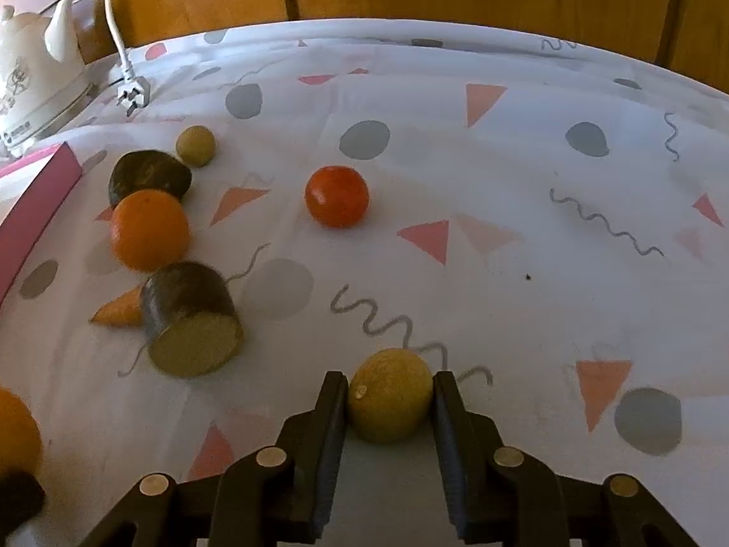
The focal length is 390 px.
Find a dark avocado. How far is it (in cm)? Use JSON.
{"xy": [141, 169], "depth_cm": 17.8}
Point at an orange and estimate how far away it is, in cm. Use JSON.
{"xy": [151, 235], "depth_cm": 14.7}
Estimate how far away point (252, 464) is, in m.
0.07
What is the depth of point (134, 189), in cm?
17.2
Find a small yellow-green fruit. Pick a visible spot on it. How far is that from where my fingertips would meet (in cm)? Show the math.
Where the fingertips would meet: pixel (391, 385), depth ≈ 12.9 cm
Small yellow-green fruit: pixel (391, 386), depth ≈ 10.7 cm
Ahead = object depth − fingertip depth = 10.7 − 12.9 = -2.2 cm
Right of the fingertips ≈ 0.0 cm
Down from the fingertips ≈ -0.6 cm
Distance = √(ahead² + right² + down²) = √((-2.2)² + 0.0² + (-0.6)²) = 2.3 cm
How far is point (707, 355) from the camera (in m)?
0.13
